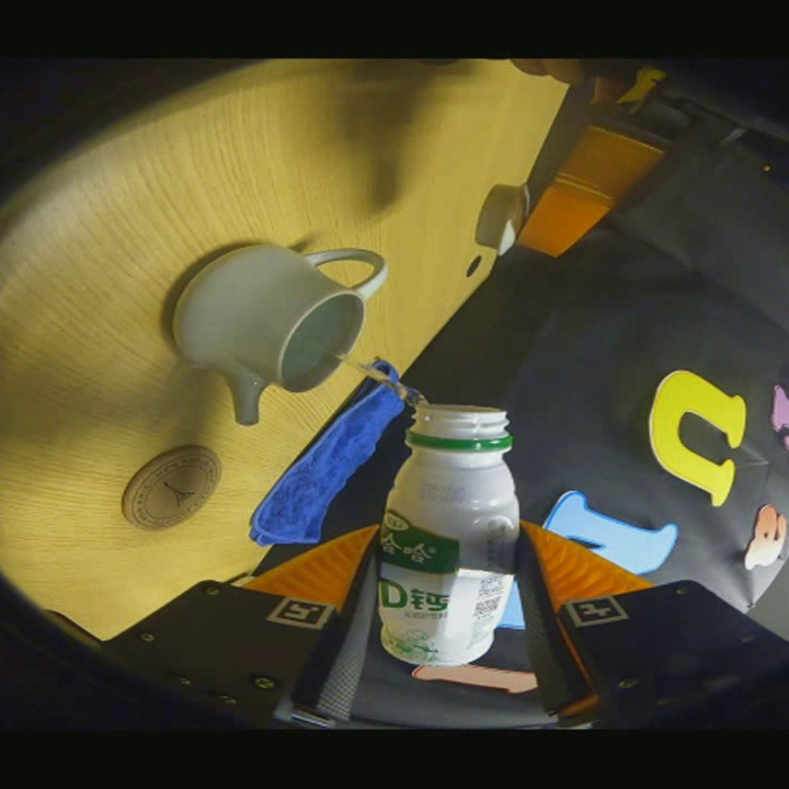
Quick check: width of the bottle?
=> About 5.0 centimetres across.
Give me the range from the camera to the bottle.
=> I'd estimate 11.7 centimetres.
